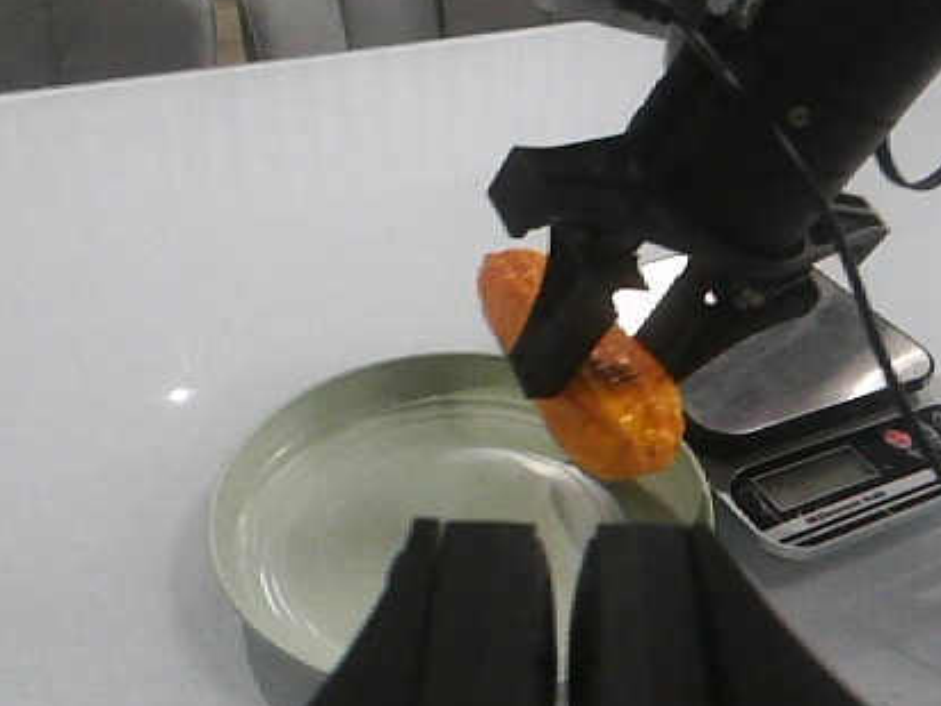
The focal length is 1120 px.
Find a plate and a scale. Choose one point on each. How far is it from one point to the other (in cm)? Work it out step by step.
Plate: at (409, 437), depth ≈ 50.5 cm
Scale: at (800, 437), depth ≈ 49.4 cm
Offset in the image plane ≈ 17.4 cm
Depth offset = 50.5 - 49.4 = 1.1 cm
Straight-line distance = sqrt(offset in the image plane^2 + depth offset^2) = sqrt(17.4^2 + 1.1^2) = 17.4 cm
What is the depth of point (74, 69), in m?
1.058
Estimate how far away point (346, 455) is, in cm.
49.0
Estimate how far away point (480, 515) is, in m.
0.470
